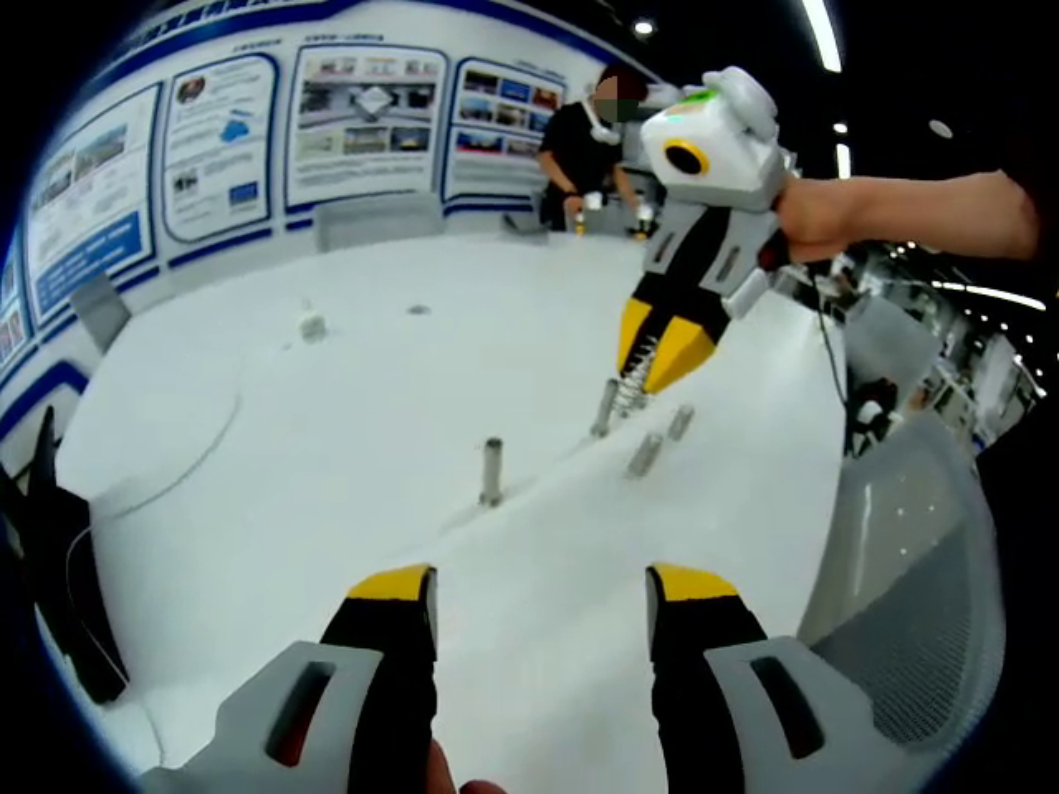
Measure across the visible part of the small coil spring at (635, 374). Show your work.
Actual size ≈ 4.2 cm
Edges: (628, 415), (641, 347)
Size in the image = √((641 − 628)² + (415 − 347)²) = 69 px
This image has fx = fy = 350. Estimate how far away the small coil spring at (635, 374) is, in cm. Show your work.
Distance from the camera = focal length × actual size ÷ size in the image = 350 × 4.2 ÷ 69 = 21.3 cm
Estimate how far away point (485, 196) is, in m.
2.15
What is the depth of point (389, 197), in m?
0.87
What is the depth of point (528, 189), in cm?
232.0
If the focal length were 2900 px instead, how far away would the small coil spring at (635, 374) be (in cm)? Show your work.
Distance from the camera = focal length × actual size ÷ size in the image = 2900 × 4.2 ÷ 69 = 176.5 cm
